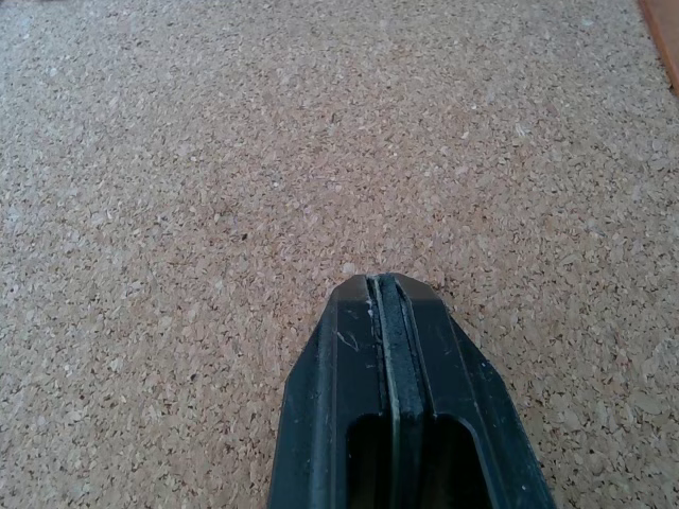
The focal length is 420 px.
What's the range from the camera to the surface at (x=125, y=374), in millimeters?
101 mm
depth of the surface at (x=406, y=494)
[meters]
0.063 m
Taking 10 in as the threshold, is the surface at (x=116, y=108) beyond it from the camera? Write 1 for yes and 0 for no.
0
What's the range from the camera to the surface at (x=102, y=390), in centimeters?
10.0 cm
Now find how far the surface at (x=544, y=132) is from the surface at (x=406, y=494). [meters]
0.110 m
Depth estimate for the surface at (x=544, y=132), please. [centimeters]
12.5 cm
